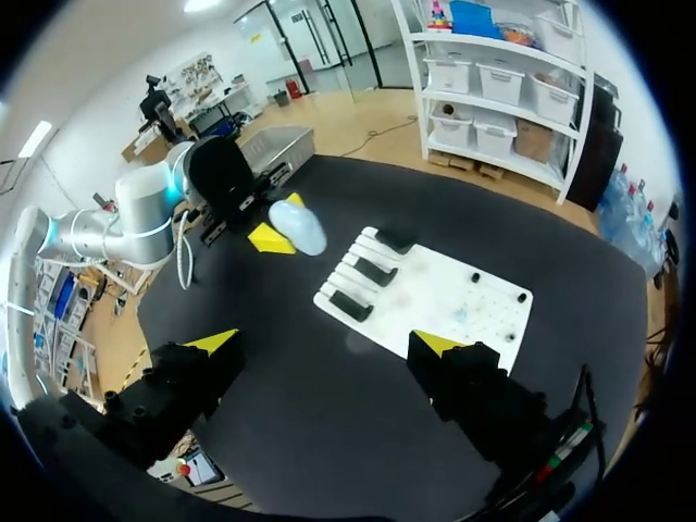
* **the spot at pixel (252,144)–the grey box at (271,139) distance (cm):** 6
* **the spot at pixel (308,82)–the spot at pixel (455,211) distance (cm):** 433
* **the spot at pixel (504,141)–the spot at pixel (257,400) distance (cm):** 172
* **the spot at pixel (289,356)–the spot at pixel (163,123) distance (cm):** 231
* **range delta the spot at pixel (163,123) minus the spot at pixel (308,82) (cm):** -191
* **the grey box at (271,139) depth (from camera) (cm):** 68
